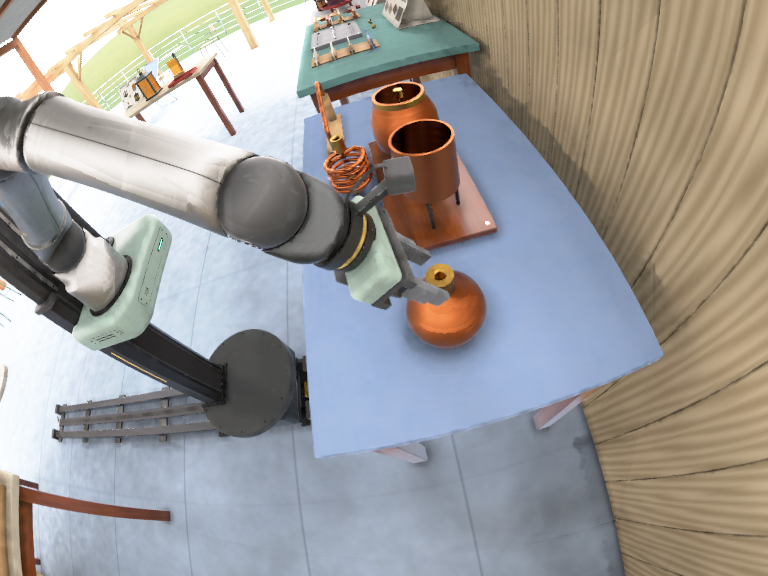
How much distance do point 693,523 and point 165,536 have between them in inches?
74.96

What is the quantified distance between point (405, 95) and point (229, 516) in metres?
1.568

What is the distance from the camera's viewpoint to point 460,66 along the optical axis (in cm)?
101.0

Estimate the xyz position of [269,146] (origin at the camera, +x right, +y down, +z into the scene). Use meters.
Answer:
(-0.910, -1.125, 2.465)

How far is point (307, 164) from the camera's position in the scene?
0.853 m

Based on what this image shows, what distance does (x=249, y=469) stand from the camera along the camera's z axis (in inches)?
46.58

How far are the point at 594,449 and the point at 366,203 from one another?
115.8 cm

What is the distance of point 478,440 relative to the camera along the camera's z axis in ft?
3.492

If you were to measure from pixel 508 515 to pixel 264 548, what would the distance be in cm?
90.6

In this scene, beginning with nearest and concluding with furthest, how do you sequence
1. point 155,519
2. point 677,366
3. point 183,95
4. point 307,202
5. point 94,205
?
1. point 307,202
2. point 677,366
3. point 155,519
4. point 94,205
5. point 183,95

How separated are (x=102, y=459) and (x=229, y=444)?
1032 millimetres

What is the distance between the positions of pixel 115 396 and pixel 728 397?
8.304ft

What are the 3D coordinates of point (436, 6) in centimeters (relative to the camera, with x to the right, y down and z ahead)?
(24.1, -129.4, 119.2)

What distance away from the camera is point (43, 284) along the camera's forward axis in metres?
0.503

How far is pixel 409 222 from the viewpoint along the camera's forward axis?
0.633m

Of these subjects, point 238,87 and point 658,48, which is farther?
point 238,87

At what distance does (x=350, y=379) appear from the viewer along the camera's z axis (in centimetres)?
51.4

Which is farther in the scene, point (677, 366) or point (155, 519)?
point (155, 519)

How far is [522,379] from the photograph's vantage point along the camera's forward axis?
0.448 metres

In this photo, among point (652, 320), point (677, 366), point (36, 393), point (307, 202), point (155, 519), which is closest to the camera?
point (307, 202)

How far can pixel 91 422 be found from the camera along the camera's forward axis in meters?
1.460

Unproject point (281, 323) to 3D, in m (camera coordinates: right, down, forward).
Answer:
(-0.471, 0.163, 1.523)

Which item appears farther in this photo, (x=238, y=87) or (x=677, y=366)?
(x=238, y=87)
